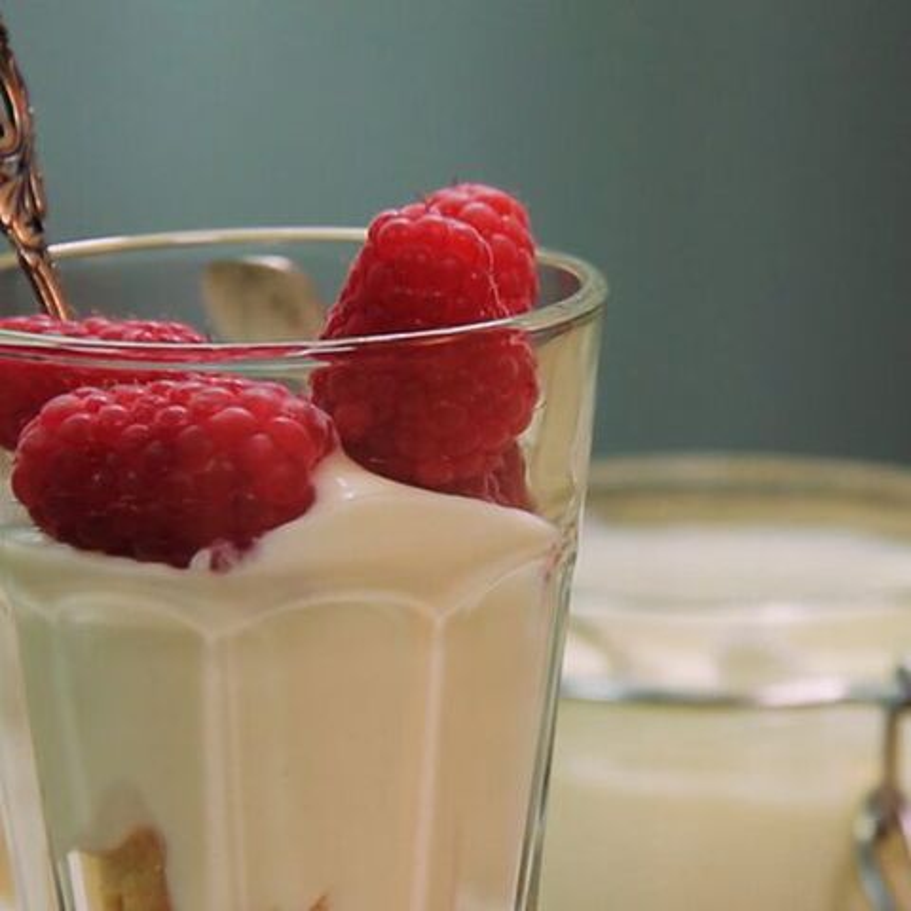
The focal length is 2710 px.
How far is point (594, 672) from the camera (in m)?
0.353
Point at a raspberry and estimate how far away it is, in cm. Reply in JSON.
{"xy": [171, 465], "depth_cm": 23.3}
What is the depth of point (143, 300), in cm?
28.2
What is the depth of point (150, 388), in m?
0.234
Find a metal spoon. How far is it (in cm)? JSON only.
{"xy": [262, 300], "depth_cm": 29.1}
